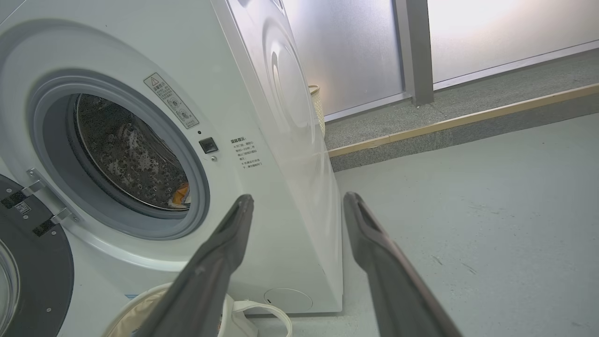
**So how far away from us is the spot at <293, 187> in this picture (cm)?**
36.5 centimetres

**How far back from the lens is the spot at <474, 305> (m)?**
0.471 metres

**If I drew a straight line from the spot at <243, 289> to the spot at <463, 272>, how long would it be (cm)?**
51.6 centimetres

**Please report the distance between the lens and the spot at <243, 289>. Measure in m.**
0.515 metres

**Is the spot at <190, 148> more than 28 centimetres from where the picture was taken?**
yep

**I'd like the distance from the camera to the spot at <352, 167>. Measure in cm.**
106.7 centimetres

